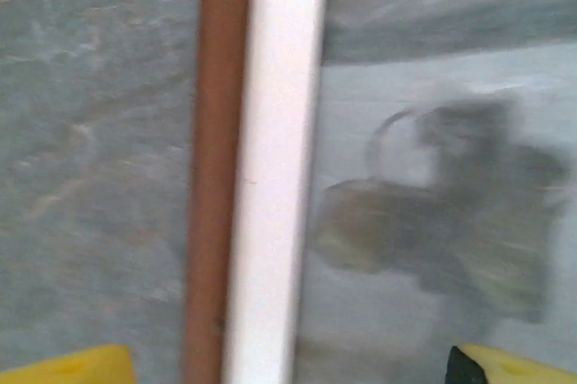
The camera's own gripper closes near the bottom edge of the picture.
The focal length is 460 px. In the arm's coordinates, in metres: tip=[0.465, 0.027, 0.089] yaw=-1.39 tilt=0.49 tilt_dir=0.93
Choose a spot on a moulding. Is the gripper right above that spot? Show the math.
Moulding: pixel (218, 154)
Where the gripper would land: (357, 279)
Error right in the image ≈ -0.051 m
Error up in the image ≈ 0.045 m
Image right, in the arm's axes = (cos(yaw), sin(yaw)) = (cos(-1.39), sin(-1.39)) = (0.180, -0.984)
Image up, in the arm's axes = (-sin(yaw), cos(yaw)) = (0.984, 0.180)
Move = error right × image right + error up × image up = -0.051 × (0.180, -0.984) + 0.045 × (0.984, 0.180) = (0.035, 0.058) m
Goal = tip + move = (0.465, 0.027) + (0.035, 0.058) = (0.500, 0.085) m
Distance to move = √(0.035² + 0.058²) = 0.068 m
Lined up (within 0.02 m)? 0.068 ≥ 0.02, so no
